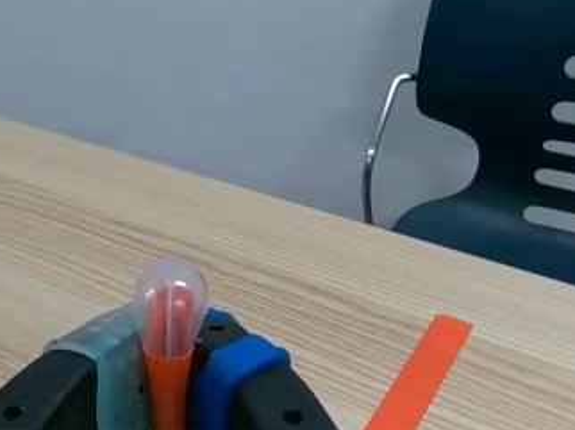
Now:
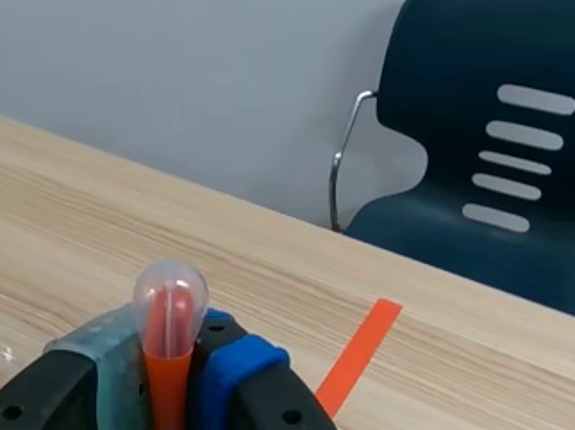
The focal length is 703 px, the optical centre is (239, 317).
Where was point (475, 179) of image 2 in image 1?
[539, 175]
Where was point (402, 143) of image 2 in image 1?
[448, 136]
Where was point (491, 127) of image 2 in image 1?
[559, 110]
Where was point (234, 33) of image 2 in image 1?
[244, 14]
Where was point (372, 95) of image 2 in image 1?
[410, 78]
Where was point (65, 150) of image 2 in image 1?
[11, 135]
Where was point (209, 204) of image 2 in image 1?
[194, 192]
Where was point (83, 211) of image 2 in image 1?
[20, 206]
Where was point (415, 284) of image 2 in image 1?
[490, 293]
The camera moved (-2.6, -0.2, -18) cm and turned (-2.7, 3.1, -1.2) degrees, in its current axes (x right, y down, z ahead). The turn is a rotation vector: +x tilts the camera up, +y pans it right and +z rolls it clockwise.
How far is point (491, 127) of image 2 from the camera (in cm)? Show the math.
In image 1: (559, 110)
Lens distortion: small
Corrected for the turn = (559, 110) rotated by (2.7, -3.1, 1.2) degrees = (523, 85)
Parallax in y = 85 - 127 = -42 px
Pixels from centre = 85 - 317 = -232 px
Depth = (focal length * move down - pixels from centre * move ahead) / parallax = (703 * (-0.2) - (-232) * (-18)) / (-42) = (-140.6 - 4176) / (-42) = -4316.6 / (-42) = 102.8 cm
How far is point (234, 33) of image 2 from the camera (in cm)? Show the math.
In image 1: (244, 14)
Lens distortion: small
Corrected for the turn = (244, 14) rotated by (2.7, -3.1, 1.2) degrees = (212, -27)
Parallax in y = -27 - 33 = -60 px
Pixels from centre = -27 - 317 = -344 px
Depth = (focal length * move down - pixels from centre * move ahead) / parallax = (703 * (-0.2) - (-344) * (-18)) / (-60) = (-140.6 - 6192) / (-60) = -6332.6 / (-60) = 105.5 cm
